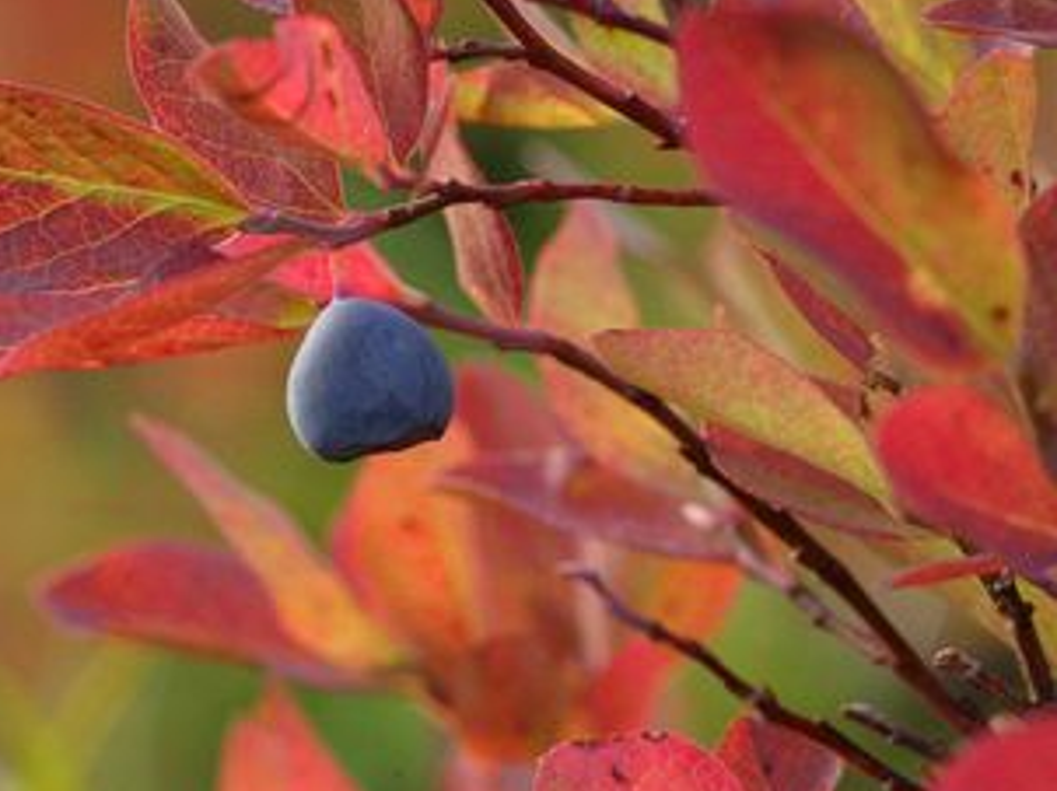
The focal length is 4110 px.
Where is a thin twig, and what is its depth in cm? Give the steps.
Pixel: (743, 498)
Edge pixels: (414, 302), (974, 715)
Size in the image = √((974 − 414)² + (715 − 302)²) = 696 px
Physical size ≈ 3.7 cm
Depth = focal length × physical size / size in the image = 4110 × 3.7 / 696 = 21.8 cm
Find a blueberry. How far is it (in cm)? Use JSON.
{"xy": [369, 383], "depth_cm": 21.1}
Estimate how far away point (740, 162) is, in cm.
17.0
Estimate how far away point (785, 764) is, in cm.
21.7
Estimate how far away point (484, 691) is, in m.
0.283
